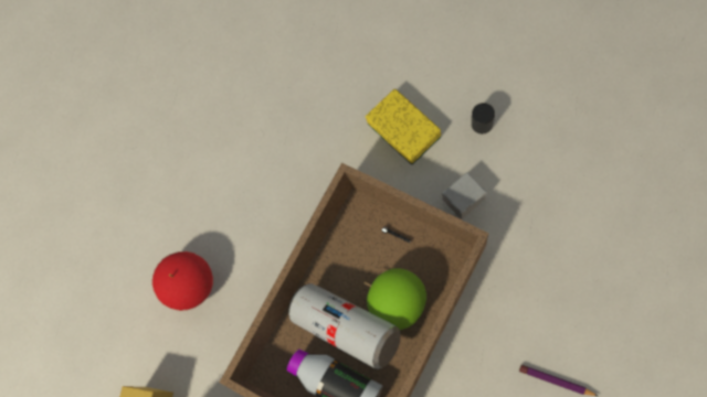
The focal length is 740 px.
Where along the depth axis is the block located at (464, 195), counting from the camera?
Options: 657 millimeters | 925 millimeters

925 millimeters

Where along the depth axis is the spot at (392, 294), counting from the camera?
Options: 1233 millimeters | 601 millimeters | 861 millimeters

861 millimeters

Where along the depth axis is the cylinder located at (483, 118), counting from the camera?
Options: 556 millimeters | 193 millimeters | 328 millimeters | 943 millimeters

943 millimeters

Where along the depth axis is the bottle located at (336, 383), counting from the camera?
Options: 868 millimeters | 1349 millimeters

868 millimeters

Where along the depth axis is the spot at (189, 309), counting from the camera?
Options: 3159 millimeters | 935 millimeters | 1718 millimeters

935 millimeters

